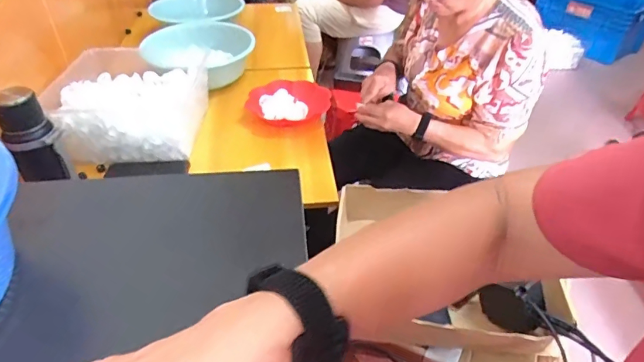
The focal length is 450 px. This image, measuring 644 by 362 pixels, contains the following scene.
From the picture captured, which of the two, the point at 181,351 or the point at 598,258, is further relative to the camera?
the point at 598,258

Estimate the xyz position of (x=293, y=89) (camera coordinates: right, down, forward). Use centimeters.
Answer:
(-7.6, -23.9, 116.3)

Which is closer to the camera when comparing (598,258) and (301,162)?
(598,258)

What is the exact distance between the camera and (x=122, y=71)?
1.105m

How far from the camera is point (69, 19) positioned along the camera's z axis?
1.423m

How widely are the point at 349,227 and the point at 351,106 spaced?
987 millimetres

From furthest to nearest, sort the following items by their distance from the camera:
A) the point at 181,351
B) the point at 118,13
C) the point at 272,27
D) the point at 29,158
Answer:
the point at 272,27 > the point at 118,13 > the point at 29,158 > the point at 181,351

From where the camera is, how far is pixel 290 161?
99.8cm

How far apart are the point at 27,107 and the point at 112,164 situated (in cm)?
23.8

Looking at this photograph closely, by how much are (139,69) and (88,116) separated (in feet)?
0.926

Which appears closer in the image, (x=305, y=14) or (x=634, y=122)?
(x=305, y=14)

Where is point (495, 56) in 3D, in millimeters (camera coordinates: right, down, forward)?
(346, -248, 889)

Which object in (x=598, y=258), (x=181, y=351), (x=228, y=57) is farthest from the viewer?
(x=228, y=57)

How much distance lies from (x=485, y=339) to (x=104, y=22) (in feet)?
4.872

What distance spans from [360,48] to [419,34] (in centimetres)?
119.4

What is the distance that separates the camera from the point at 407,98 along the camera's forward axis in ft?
3.890

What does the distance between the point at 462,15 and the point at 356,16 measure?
1120 millimetres

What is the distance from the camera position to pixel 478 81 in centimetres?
93.6

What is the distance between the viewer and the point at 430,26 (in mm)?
1066

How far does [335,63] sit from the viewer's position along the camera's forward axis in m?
2.407

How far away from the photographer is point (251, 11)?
172.5 centimetres

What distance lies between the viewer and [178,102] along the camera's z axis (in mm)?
901

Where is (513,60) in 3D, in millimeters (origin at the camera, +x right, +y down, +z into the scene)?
(380, -240, 884)
